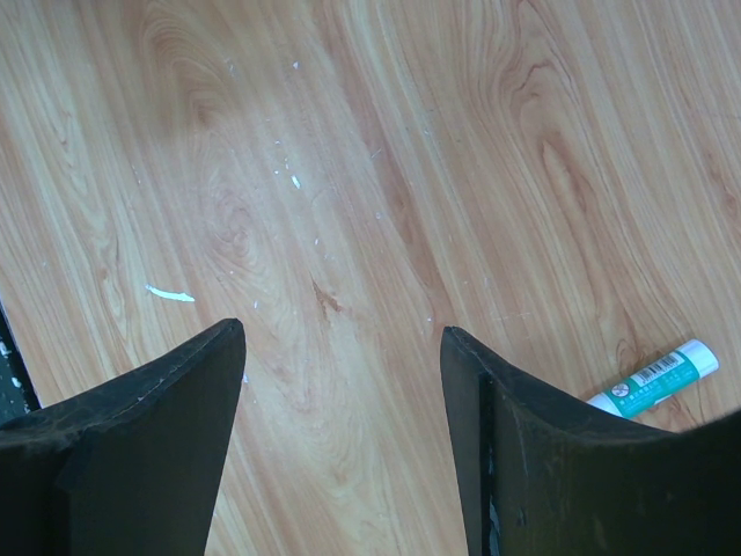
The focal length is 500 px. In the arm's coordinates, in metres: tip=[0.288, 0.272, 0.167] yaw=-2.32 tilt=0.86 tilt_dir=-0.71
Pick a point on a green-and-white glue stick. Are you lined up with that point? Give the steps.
Green-and-white glue stick: at (690, 364)
Spot straight below the gripper: (365, 301)
Gap right in the image ≈ 0.179 m
Gap up in the image ≈ -0.034 m
Image right, in the arm's axes = (cos(yaw), sin(yaw)) = (cos(-2.32), sin(-2.32)) = (-0.681, -0.732)
Image up, in the arm's axes = (-sin(yaw), cos(yaw)) = (0.732, -0.681)
Move = gap right * image right + gap up * image up = 0.179 * (-0.681, -0.732) + (-0.034) * (0.732, -0.681) = (-0.147, -0.108) m
Target = tip + move = (0.288, 0.272) + (-0.147, -0.108) = (0.141, 0.164) m
Distance to move = sqrt((-0.147)^2 + (-0.108)^2) = 0.182 m
Lined up (within 0.02 m)? 0.182 >= 0.02, so no
